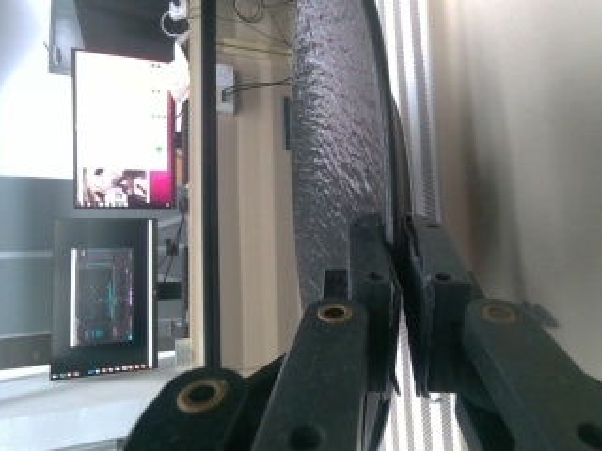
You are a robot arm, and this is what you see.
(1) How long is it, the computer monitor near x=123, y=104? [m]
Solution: 0.599 m.
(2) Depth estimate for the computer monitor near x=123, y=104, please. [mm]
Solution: 1603 mm.
